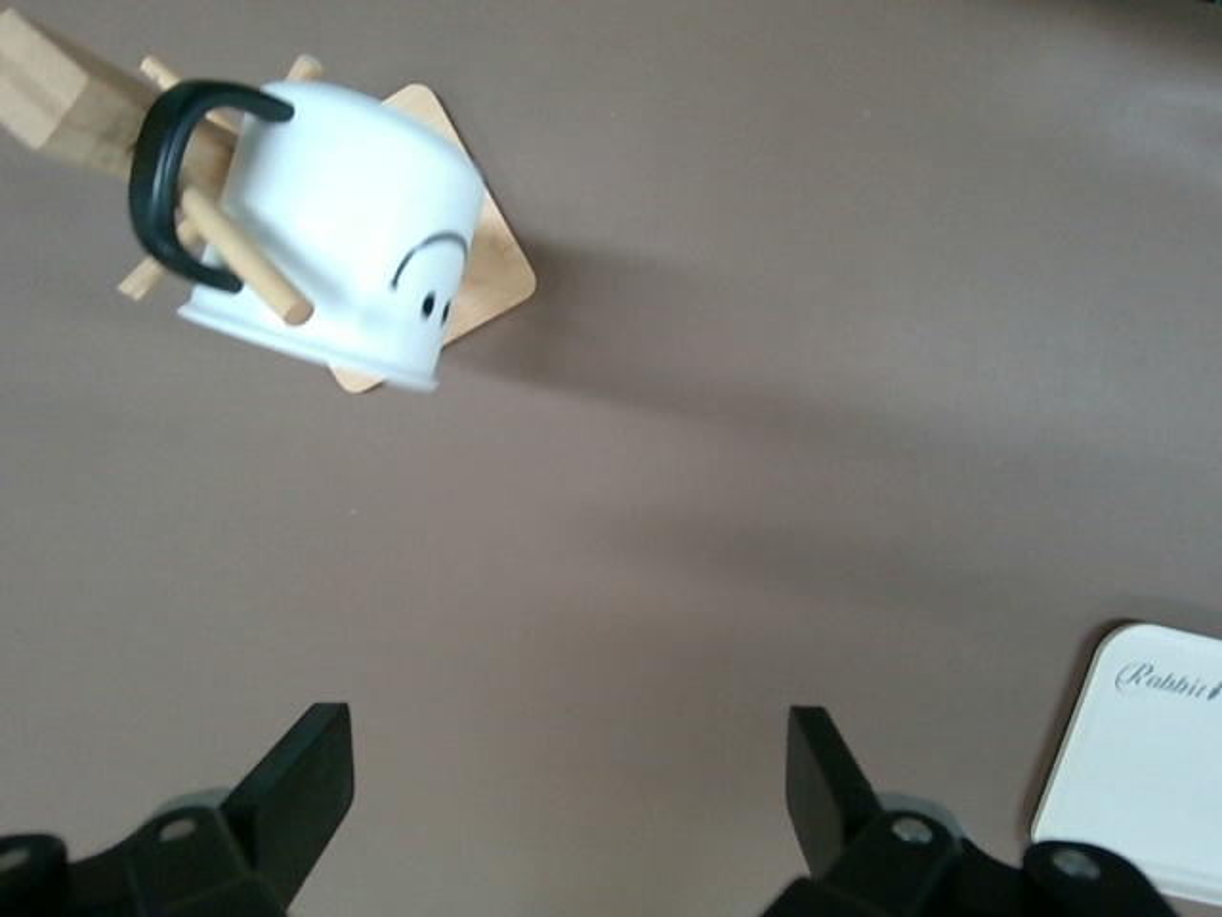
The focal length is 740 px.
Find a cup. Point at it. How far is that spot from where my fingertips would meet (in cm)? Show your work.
Where the fingertips would meet: pixel (570, 746), depth ≈ 16.4 cm
Cup: pixel (358, 201), depth ≈ 23.8 cm
Forward = object depth - fingertip depth = 23.8 - 16.4 = 7.4 cm
Right of the fingertips ≈ -7.3 cm
Down from the fingertips ≈ -14.8 cm
Total distance = sqrt(forward^2 + right^2 + down^2) = sqrt(7.4^2 + (-7.3)^2 + (-14.8)^2) = 18.1 cm
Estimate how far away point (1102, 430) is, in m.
0.558
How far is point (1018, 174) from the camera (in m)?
0.527
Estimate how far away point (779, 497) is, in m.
0.562
